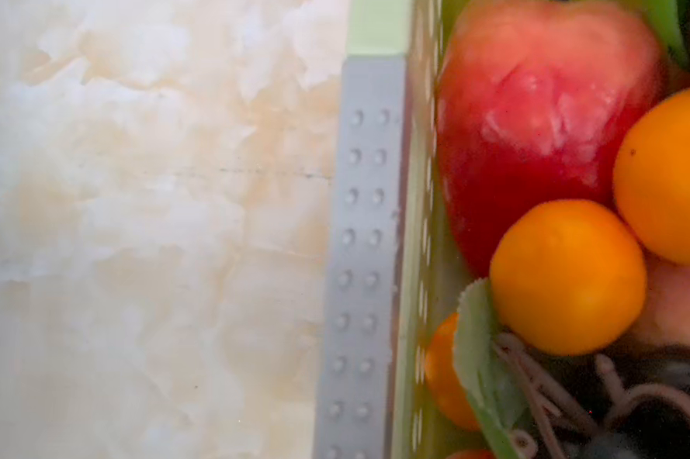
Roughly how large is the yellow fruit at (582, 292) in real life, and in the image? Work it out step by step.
True size ~ 3.1 cm
Edge pixels: (514, 224), (622, 332)
Size in pixels = sqrt((622 - 514)**2 + (332 - 224)**2) = 153 px
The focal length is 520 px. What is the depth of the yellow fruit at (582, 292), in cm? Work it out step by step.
Depth = focal length * true size / size in pixels = 520 * 3.1 / 153 = 10.5 cm
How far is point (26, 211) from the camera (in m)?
0.186
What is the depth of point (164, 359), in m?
0.172
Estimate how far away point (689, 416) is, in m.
0.094
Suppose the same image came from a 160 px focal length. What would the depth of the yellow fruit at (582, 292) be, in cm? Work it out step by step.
Depth = focal length * true size / size in pixels = 160 * 3.1 / 153 = 3.2 cm
